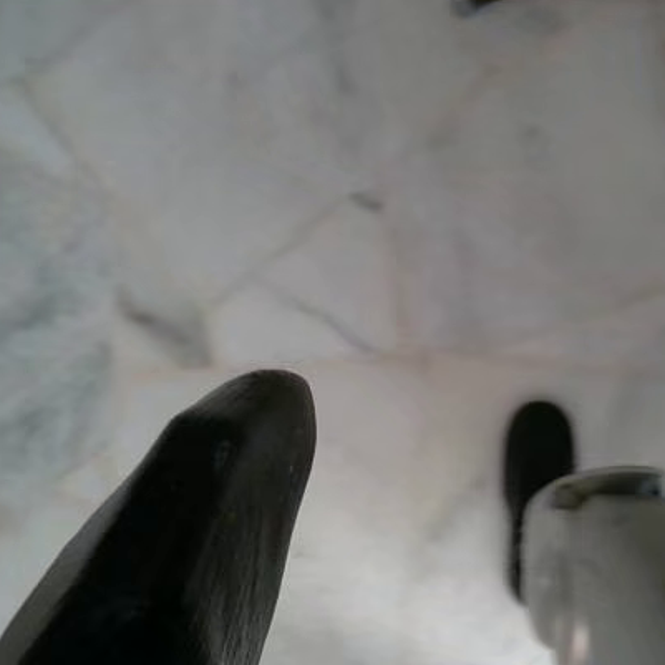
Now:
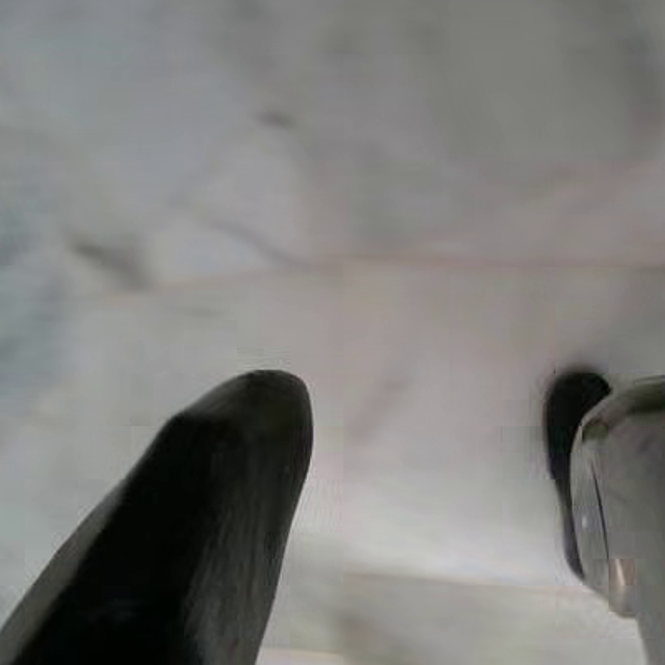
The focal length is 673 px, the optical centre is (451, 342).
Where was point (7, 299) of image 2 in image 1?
[39, 364]
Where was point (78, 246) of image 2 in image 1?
[129, 313]
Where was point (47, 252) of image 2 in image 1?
[91, 317]
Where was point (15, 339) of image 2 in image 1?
[45, 409]
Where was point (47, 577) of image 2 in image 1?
on the gripper
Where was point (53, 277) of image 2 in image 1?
[97, 345]
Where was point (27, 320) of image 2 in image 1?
[61, 390]
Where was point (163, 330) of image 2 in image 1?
hidden
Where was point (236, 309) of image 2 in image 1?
hidden
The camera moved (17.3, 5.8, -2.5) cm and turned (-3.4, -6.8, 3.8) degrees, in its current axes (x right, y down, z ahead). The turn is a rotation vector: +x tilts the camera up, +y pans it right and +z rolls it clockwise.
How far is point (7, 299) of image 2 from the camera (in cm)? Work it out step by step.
Match in image 1: (39, 364)
Lens distortion: small
Without the rotation = (39, 364) rotated by (3.4, 6.8, -3.8) degrees = (143, 347)
Parallax in x = 143 - 7 = 136 px
Pixels from centre = 143 - 451 = -308 px
Depth = (focal length * move right - pixels from centre * move ahead) / parallax = (673 * 17.3 - (-308) * (-2.5)) / 136 = (11642.9 - 770) / 136 = 10872.9 / 136 = 79.9 cm
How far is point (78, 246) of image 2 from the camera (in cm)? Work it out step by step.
Match in image 1: (129, 313)
Lens distortion: small
Without the rotation = (129, 313) rotated by (3.4, 6.8, -3.8) degrees = (219, 293)
Parallax in x = 219 - 78 = 141 px
Pixels from centre = 219 - 451 = -232 px
Depth = (focal length * move right - pixels from centre * move ahead) / parallax = (673 * 17.3 - (-232) * (-2.5)) / 141 = (11642.9 - 580) / 141 = 11062.9 / 141 = 78.5 cm
